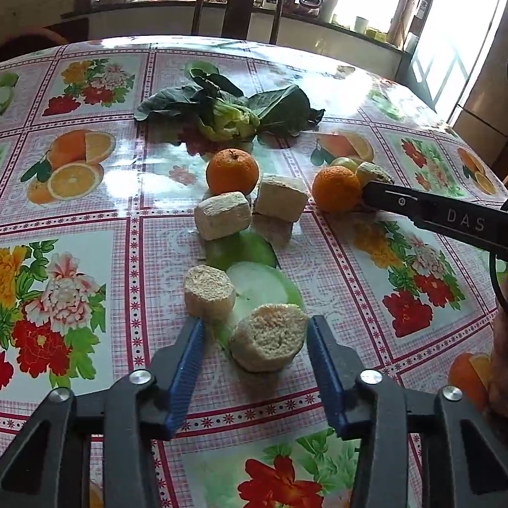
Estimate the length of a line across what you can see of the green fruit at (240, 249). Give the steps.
Physical span ≈ 4.0 cm
Edges: (205, 252), (272, 247)
Apparent span = √((272 - 205)² + (252 - 247)²) = 67 px
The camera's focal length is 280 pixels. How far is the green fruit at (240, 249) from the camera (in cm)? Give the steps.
Depth = focal length × physical span / apparent span = 280 × 4.0 / 67 = 16.7 cm
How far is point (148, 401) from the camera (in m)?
0.068
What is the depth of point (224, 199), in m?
0.155
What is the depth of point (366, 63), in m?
1.292
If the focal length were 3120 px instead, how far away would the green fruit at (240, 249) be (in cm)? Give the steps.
Depth = focal length × physical span / apparent span = 3120 × 4.0 / 67 = 186.3 cm
